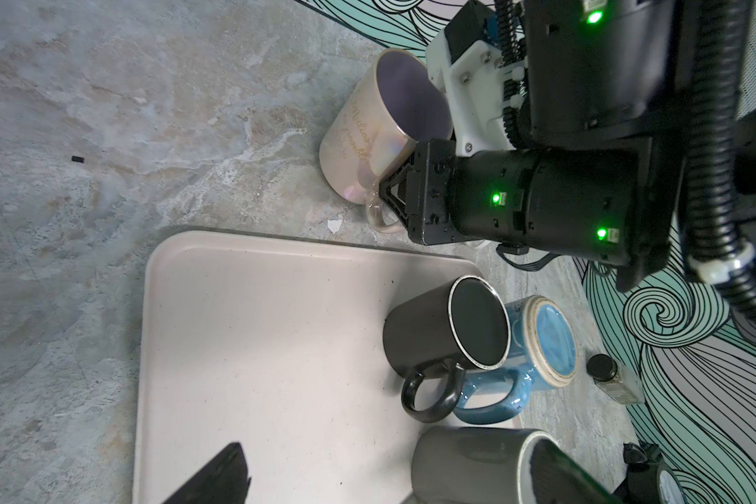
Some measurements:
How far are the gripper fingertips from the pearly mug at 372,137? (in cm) 23.8
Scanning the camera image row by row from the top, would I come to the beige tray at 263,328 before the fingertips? yes
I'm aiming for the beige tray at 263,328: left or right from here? left
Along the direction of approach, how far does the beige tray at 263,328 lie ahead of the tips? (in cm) 15.2
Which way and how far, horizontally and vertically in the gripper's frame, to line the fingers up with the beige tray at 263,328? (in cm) 10.5 to the left; 6.7 down
